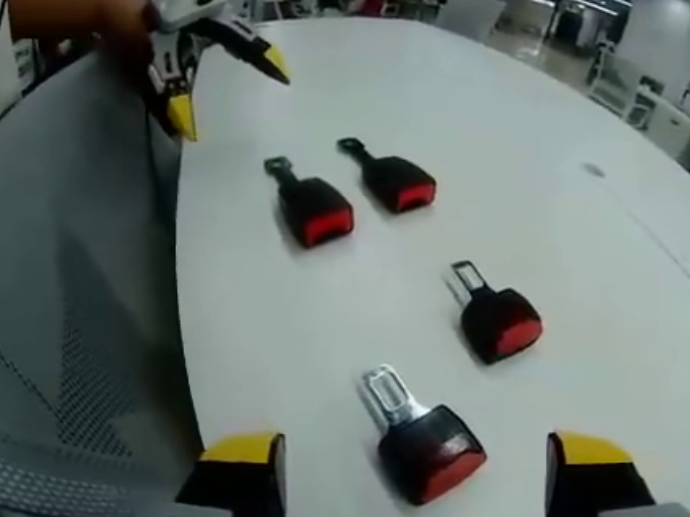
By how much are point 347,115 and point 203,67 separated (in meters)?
0.586

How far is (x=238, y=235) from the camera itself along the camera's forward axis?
0.313 metres

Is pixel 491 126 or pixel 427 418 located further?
pixel 491 126

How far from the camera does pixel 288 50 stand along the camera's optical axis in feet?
2.773

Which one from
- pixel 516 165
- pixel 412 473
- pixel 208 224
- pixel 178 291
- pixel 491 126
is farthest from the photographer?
pixel 491 126

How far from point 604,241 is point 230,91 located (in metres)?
0.699

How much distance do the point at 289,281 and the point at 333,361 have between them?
80 mm

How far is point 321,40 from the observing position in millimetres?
952

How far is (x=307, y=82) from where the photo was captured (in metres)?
0.621

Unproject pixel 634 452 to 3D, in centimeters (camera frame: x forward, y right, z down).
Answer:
(16.2, 22.7, 15.3)

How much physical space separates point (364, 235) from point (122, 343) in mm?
234

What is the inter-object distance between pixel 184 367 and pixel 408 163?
289mm

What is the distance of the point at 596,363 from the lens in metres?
0.224

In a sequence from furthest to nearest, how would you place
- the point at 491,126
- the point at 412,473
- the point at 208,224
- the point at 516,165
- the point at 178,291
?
the point at 491,126, the point at 516,165, the point at 208,224, the point at 178,291, the point at 412,473

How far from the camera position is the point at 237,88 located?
2.011ft

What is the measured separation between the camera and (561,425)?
18.8 centimetres

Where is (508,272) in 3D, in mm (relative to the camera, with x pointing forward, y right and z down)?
(295, 154, 11)

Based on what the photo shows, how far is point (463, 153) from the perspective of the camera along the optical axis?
0.444 m

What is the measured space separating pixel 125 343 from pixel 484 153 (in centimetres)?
49.1

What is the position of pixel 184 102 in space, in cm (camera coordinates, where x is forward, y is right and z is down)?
(28.9, -16.6, -15.8)

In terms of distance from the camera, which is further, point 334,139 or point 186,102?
point 334,139

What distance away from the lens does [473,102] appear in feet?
1.921
